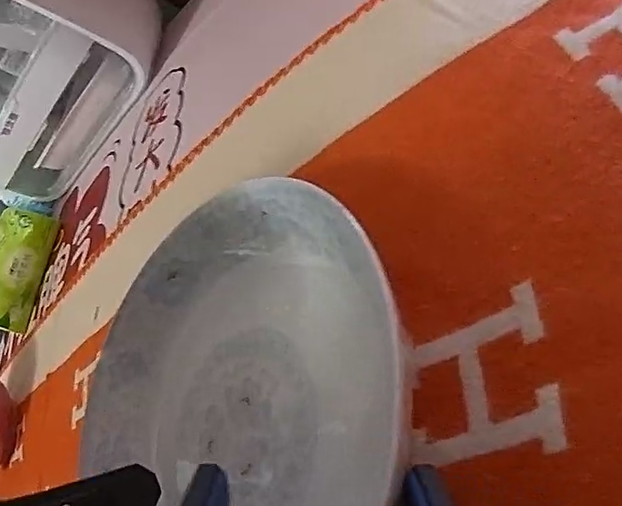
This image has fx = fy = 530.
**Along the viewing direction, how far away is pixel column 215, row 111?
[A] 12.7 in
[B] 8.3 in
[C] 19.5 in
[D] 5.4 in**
A

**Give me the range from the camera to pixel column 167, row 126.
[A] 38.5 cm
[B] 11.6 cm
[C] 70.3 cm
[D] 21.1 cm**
A

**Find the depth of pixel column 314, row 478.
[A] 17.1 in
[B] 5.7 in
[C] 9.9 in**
B

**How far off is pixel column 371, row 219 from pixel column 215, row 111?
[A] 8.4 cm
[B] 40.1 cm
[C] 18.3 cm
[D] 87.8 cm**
C

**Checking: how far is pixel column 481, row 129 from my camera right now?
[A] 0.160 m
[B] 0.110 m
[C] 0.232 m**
A

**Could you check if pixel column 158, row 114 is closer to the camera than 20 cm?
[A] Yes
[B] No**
B

